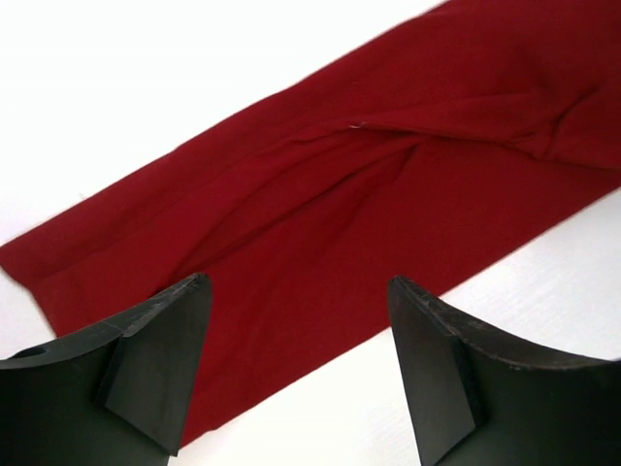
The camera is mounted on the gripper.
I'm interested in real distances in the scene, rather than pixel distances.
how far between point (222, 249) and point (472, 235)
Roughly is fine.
0.20 m
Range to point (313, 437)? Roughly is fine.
0.31 m
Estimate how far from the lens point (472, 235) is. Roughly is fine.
0.30 m
